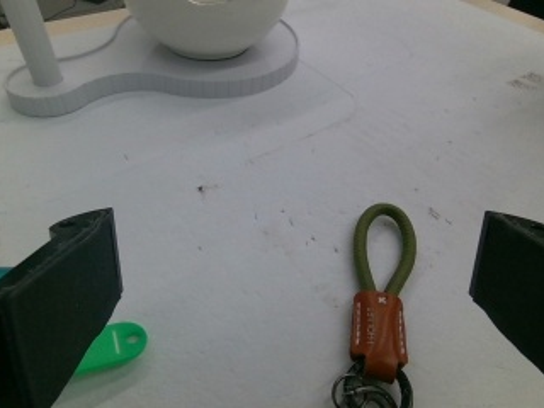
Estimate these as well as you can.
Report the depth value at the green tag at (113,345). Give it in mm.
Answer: approx. 151 millimetres
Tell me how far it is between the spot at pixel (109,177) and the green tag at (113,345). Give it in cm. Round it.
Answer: approx. 11 centimetres
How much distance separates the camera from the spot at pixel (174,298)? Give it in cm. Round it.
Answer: approx. 18 centimetres
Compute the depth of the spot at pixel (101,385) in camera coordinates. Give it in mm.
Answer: approx. 147 millimetres
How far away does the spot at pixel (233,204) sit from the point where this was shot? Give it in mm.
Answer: approx. 222 millimetres
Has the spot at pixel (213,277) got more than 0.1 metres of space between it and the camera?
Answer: yes
